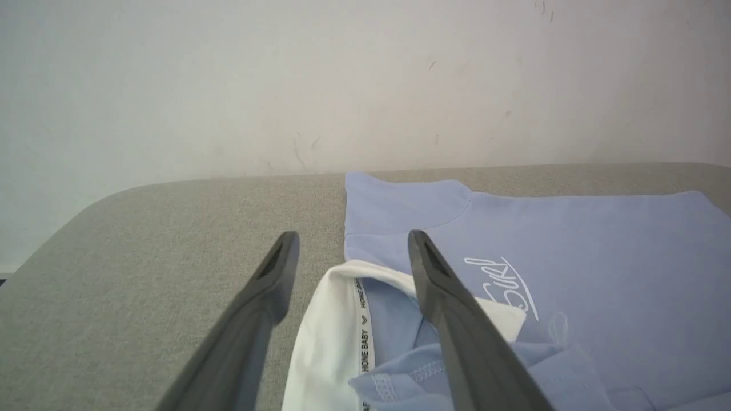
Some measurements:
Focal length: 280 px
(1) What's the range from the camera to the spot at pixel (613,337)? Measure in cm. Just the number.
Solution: 18.2
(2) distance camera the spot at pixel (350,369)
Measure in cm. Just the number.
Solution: 16.7
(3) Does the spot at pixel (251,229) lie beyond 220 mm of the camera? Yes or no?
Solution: yes
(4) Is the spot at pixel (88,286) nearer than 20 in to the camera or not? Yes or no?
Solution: yes
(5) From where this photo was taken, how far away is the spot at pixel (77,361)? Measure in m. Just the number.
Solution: 0.186
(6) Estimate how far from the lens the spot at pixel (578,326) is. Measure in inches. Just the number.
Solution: 7.5
